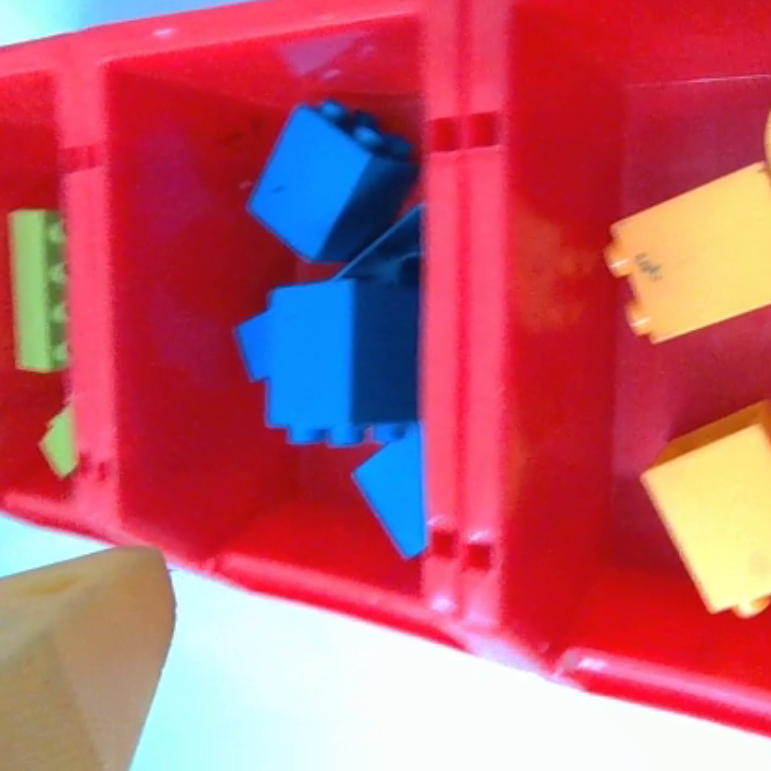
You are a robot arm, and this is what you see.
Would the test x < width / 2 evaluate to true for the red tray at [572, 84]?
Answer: No.
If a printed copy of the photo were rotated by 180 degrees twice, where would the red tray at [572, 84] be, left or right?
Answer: Right.
